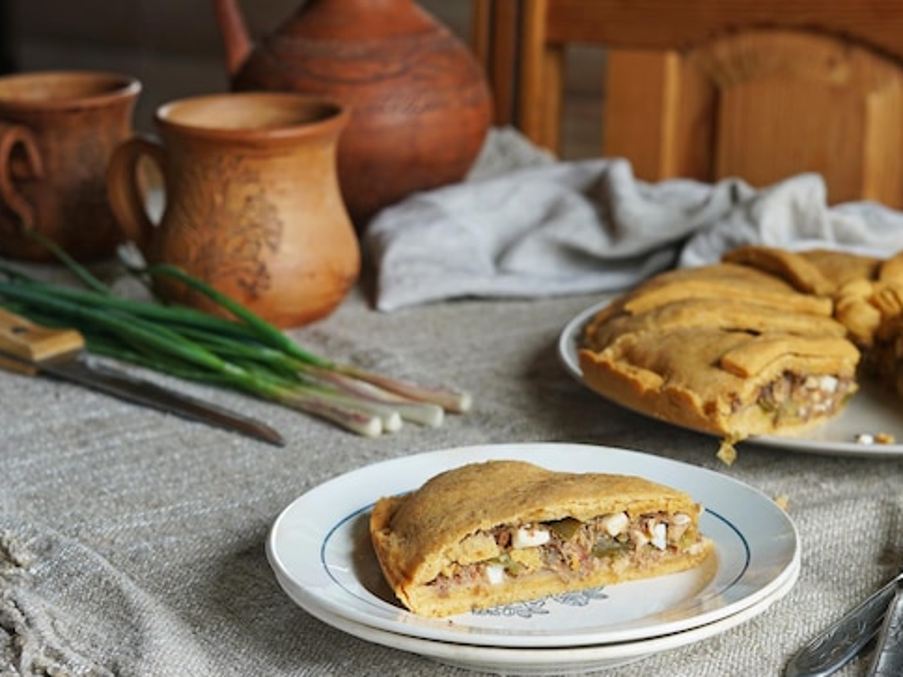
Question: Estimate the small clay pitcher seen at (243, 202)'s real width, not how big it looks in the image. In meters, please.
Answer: 0.12

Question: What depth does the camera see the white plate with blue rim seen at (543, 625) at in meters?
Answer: 0.90

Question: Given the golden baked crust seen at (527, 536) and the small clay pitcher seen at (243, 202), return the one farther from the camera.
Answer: small clay pitcher

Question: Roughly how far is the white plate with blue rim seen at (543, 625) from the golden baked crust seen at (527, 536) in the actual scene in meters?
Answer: 0.04

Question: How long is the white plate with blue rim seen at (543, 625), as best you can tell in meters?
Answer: 0.19

